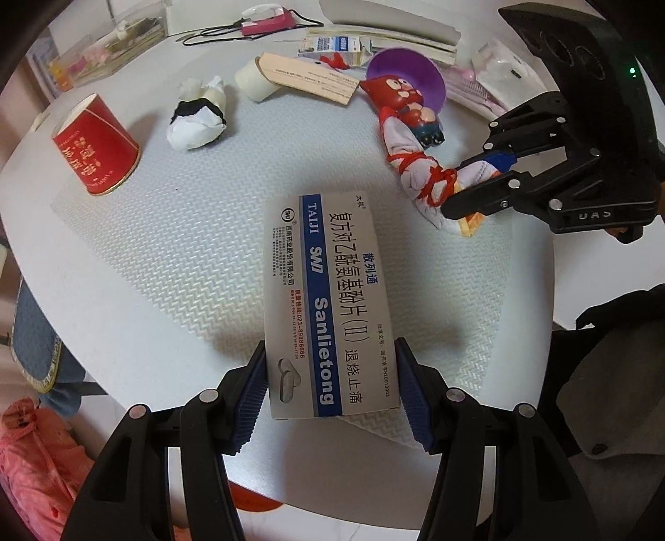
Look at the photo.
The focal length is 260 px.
- Which is farther out, the surface at (375, 299) or the surface at (469, 390)?
- the surface at (469, 390)
- i need the depth for the surface at (350, 289)
- approx. 110 mm
- For this image, is the surface at (364, 261) less than 200 mm away from the camera? Answer yes or no.
- yes
- What is the direct line distance between the surface at (469, 390) and the surface at (350, 289)?
- approx. 123 mm
